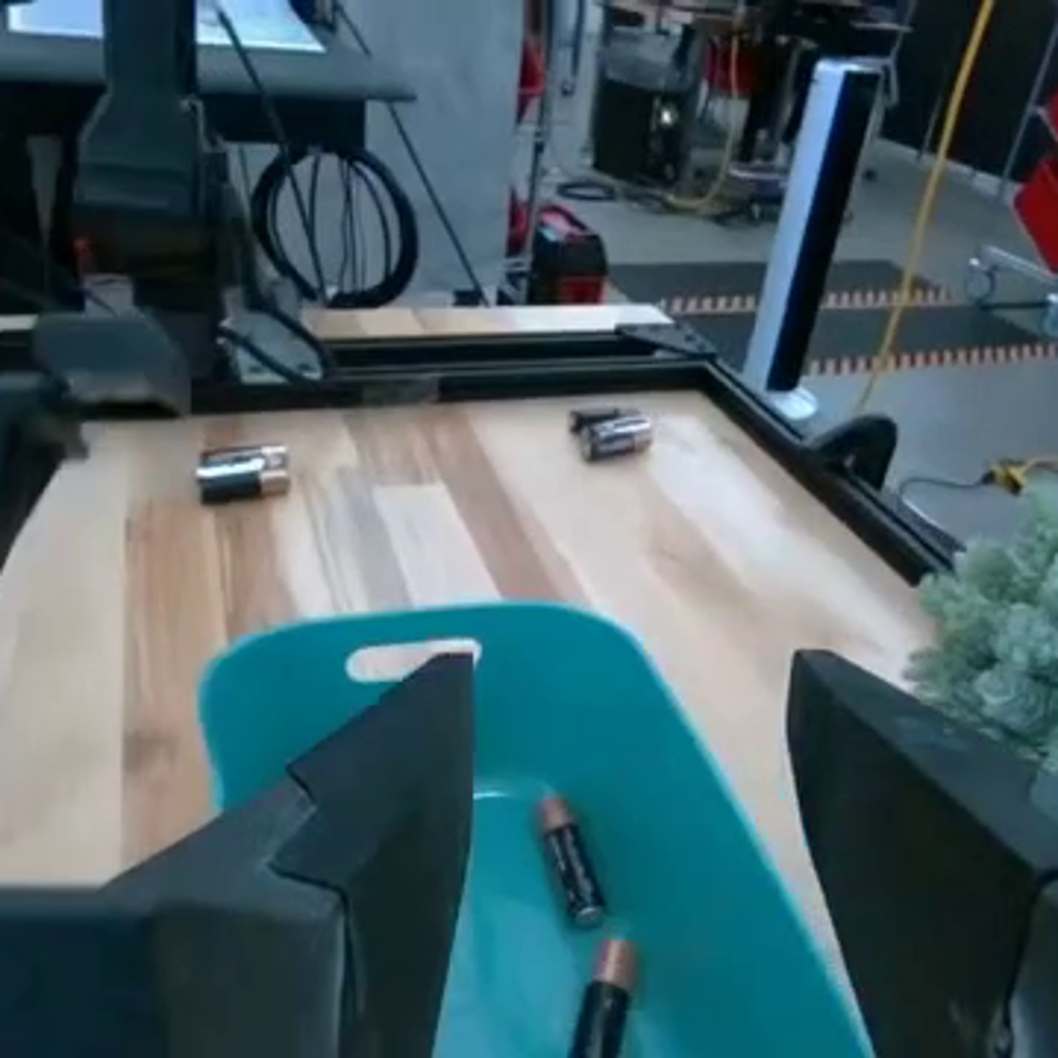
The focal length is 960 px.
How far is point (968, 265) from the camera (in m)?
3.95
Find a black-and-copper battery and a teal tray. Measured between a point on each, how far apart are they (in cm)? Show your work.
Black-and-copper battery: pixel (236, 480), depth: about 52.0 cm
Teal tray: pixel (583, 730), depth: about 34.5 cm
Offset in the image plane: about 20.5 cm
Depth offset = 52.0 - 34.5 = 17.5 cm
Total distance = sqrt(offset in the image plane^2 + depth offset^2) = sqrt(20.5^2 + 17.5^2) = 27.0 cm
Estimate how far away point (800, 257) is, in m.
2.54
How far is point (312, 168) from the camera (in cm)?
136.8
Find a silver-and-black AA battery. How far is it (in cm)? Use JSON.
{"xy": [568, 862], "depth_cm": 32.8}
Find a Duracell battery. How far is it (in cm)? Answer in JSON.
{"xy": [615, 974], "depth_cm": 29.1}
